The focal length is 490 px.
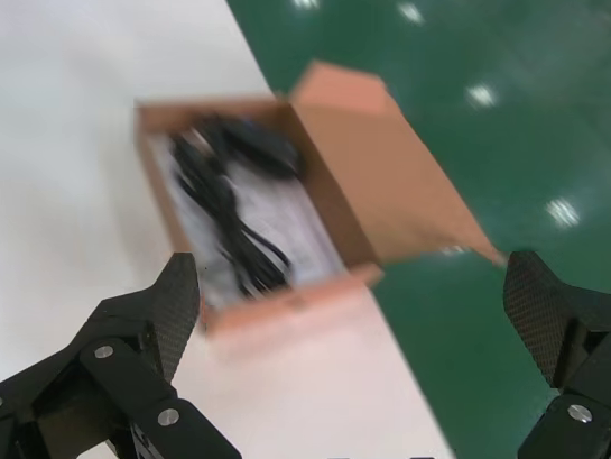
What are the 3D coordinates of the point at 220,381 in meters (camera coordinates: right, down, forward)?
(-0.072, 0.129, 0.418)

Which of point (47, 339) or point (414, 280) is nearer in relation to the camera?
point (47, 339)

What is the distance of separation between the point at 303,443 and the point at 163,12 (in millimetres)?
567

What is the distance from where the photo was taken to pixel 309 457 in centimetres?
41.0

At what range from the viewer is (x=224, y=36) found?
692 mm

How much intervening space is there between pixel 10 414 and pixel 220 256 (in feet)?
1.32

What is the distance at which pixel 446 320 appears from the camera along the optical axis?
56.9 cm

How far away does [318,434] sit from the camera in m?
0.42

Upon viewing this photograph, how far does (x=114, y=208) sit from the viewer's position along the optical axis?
465 mm

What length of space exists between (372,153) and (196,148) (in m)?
0.25

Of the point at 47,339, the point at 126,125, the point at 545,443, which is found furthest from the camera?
the point at 126,125

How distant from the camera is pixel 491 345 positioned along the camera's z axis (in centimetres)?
57.8

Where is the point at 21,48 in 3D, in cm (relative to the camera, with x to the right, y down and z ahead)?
(-29.9, -19.1, 52.9)

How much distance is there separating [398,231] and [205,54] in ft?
1.13

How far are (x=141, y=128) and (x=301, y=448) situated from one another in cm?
34.0

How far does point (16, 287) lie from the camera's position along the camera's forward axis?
1.277ft

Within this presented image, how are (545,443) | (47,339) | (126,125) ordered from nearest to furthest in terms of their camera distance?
1. (545,443)
2. (47,339)
3. (126,125)

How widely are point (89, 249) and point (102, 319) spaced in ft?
1.15

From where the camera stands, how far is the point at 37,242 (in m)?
0.42

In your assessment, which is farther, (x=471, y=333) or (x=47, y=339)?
(x=471, y=333)

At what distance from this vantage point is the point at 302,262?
52.4cm

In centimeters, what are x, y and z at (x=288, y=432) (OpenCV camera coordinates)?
(-1.4, 17.4, 41.5)

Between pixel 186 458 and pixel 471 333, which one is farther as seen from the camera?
pixel 471 333
